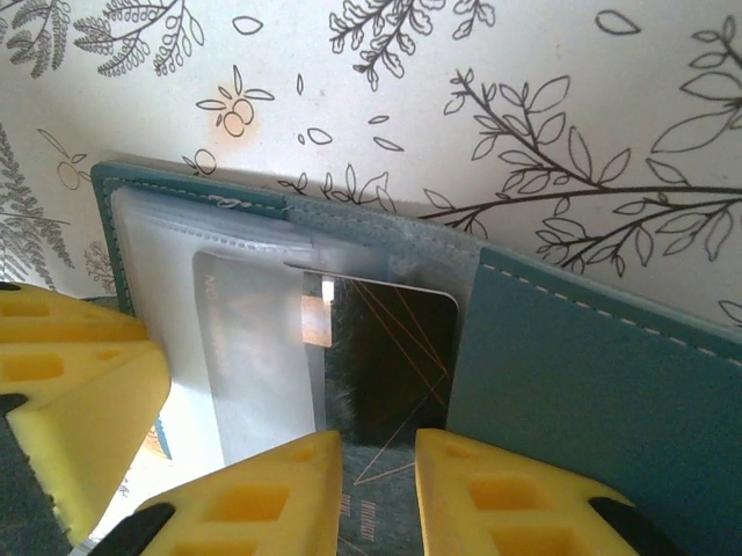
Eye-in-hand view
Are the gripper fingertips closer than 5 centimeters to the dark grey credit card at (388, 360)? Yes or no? yes
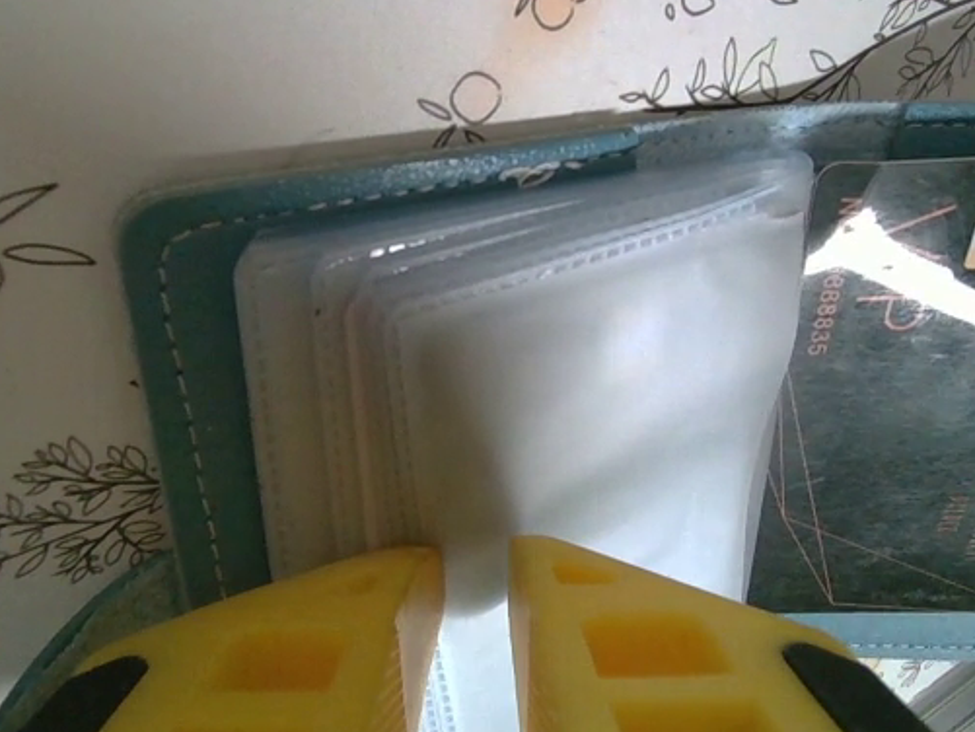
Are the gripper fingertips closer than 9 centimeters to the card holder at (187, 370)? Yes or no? yes
